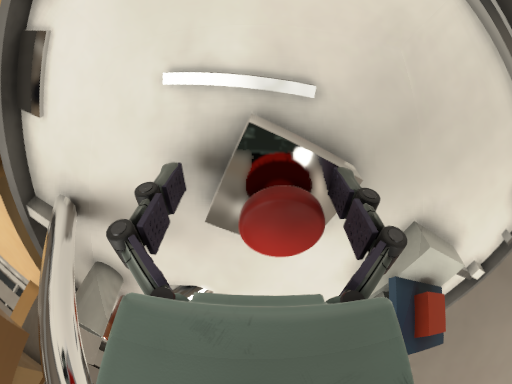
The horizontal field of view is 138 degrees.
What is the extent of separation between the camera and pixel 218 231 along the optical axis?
0.677 feet

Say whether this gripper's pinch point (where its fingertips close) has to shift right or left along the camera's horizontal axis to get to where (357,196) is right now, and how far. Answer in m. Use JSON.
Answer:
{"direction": "right", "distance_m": 0.055}

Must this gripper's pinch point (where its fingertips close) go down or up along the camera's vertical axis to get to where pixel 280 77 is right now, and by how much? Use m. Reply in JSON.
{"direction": "up", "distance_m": 0.066}

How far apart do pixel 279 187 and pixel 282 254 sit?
2.01 inches

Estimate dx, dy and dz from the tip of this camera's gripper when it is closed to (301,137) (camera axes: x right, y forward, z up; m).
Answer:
(0.031, 0.008, 0.031)

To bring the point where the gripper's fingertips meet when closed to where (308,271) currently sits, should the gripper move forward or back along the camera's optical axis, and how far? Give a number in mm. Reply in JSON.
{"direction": "forward", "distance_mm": 102}

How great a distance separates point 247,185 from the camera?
14.8cm

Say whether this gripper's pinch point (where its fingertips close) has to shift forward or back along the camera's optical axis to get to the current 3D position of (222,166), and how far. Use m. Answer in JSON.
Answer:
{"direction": "forward", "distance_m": 0.025}

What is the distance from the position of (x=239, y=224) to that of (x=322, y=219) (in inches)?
2.01

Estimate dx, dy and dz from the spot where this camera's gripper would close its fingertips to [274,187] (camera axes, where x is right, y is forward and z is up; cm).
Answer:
(0.9, -1.7, -0.6)

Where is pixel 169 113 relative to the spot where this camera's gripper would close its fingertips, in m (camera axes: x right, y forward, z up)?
(-0.065, 0.001, 0.049)

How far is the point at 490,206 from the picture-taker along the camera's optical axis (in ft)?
0.572

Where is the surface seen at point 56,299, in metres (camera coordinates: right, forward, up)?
(-0.143, 0.091, -0.077)

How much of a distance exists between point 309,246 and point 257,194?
0.169 ft

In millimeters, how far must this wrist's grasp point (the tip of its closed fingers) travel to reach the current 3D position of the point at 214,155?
43

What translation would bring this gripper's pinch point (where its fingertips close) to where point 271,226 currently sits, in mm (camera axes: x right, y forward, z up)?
(8, -12, -29)

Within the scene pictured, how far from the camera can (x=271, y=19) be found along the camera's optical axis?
10.2 centimetres

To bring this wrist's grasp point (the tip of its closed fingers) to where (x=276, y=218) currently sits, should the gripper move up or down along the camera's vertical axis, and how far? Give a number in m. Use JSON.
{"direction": "down", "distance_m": 0.024}

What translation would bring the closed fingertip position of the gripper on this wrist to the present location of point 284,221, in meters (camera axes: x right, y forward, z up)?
(0.016, -0.015, -0.026)

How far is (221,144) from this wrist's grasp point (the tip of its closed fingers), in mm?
41
